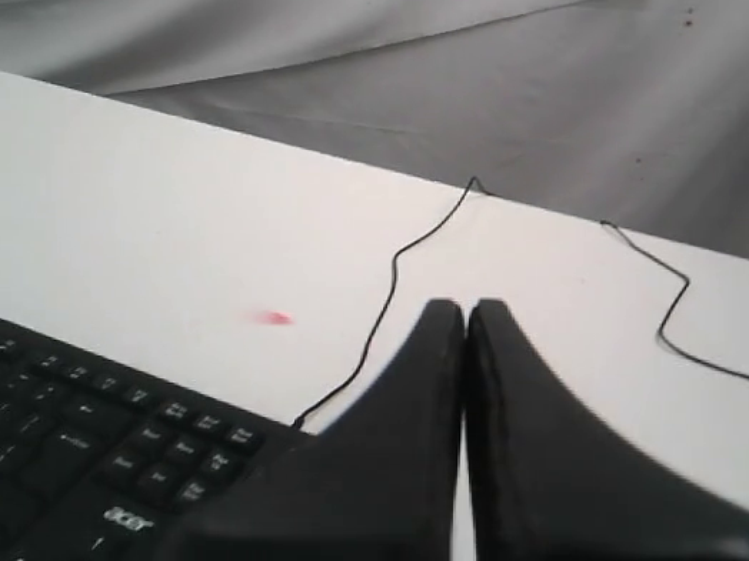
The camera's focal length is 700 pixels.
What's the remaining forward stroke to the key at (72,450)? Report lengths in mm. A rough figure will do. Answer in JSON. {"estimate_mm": 163}
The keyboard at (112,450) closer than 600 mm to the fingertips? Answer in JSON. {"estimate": true}
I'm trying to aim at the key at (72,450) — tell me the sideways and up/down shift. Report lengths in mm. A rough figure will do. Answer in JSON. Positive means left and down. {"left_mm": 175, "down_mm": 151}
